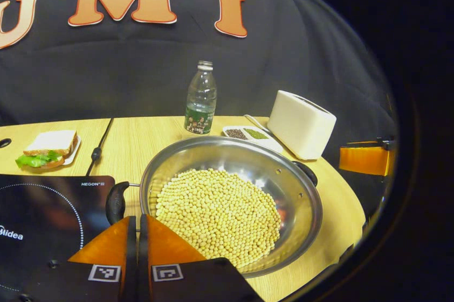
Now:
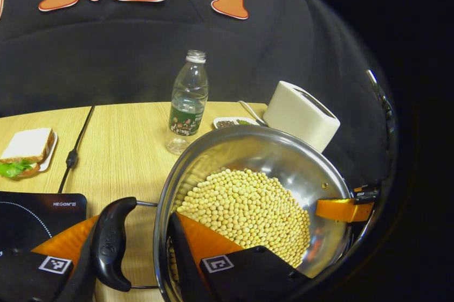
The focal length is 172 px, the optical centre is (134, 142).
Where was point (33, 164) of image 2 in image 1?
[58, 157]
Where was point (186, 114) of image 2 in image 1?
[200, 113]
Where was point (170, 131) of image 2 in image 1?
[185, 133]
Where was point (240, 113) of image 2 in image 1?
[246, 123]
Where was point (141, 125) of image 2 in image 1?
[158, 133]
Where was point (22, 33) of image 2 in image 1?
[50, 47]
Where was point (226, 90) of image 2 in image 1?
[232, 106]
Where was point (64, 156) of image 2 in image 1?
[88, 153]
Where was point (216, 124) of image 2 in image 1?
[225, 131]
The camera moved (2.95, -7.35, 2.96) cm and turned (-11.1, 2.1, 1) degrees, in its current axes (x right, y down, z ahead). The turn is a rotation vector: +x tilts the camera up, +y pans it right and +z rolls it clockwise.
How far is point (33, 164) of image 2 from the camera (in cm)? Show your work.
Match in image 1: (58, 157)
Lens distortion: too large to triangulate
Depth ≈ 29.2 cm
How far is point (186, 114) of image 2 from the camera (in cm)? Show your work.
Match in image 1: (200, 113)
Lens distortion: too large to triangulate
Depth ≈ 28.6 cm
